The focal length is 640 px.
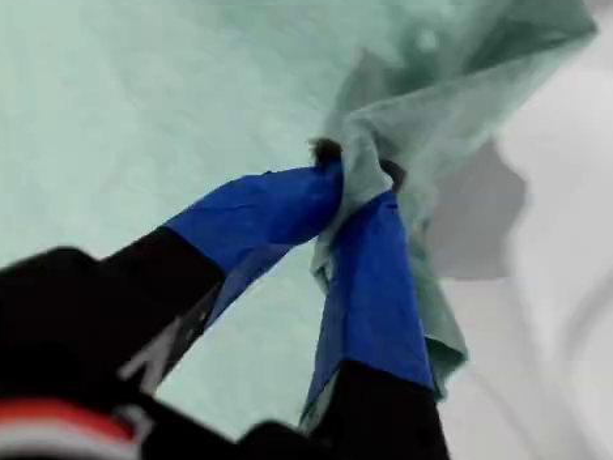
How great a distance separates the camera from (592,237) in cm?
20.4

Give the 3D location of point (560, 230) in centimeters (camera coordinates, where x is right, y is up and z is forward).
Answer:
(8.4, 0.0, 20.9)

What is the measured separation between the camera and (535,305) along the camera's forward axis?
220 mm

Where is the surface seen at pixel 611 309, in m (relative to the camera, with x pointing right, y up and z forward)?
(0.100, -0.026, 0.207)

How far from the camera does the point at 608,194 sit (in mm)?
198

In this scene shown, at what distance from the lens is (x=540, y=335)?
0.726 feet

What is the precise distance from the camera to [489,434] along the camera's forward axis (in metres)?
0.24

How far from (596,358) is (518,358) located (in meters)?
0.03

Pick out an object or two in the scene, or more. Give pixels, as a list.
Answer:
- table [479, 225]

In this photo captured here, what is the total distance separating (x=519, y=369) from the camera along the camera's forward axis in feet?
0.75

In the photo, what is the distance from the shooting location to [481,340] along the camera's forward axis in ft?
0.77

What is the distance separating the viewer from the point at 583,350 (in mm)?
215
